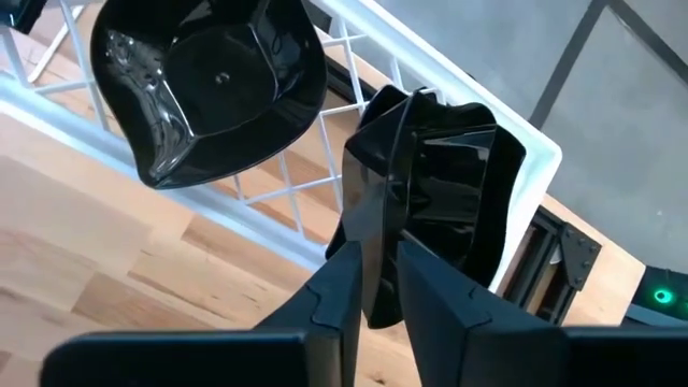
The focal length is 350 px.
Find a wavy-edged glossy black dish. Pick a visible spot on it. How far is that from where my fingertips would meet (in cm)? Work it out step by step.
Where the fingertips would meet: at (383, 252), depth ≈ 10.9 cm
Wavy-edged glossy black dish: at (209, 65), depth ≈ 15.2 cm
Ahead = object depth - fingertip depth = 15.2 - 10.9 = 4.3 cm
Right of the fingertips ≈ -7.3 cm
Down from the fingertips ≈ -7.5 cm
Straight-line distance = √(ahead² + right² + down²) = √(4.3² + (-7.3)² + (-7.5)²) = 11.3 cm
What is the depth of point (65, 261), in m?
0.277
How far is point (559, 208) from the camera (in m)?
0.409
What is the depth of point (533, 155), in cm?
22.2
